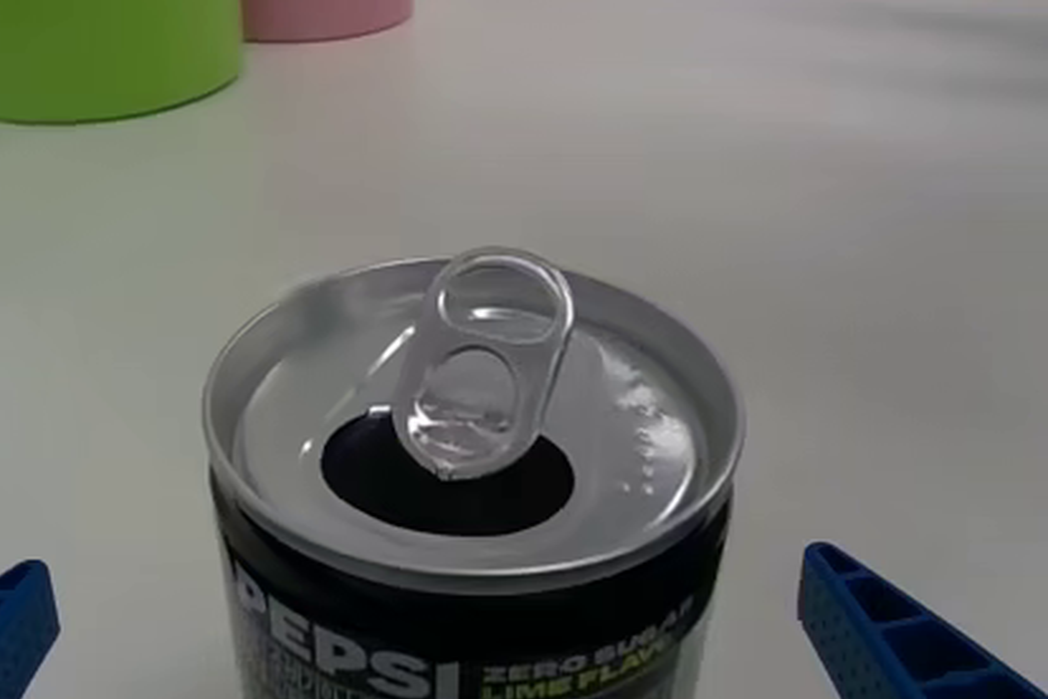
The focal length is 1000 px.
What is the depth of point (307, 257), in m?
0.344
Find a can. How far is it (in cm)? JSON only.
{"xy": [472, 581], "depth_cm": 7.9}
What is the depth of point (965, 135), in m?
0.441
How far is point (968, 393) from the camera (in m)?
0.271
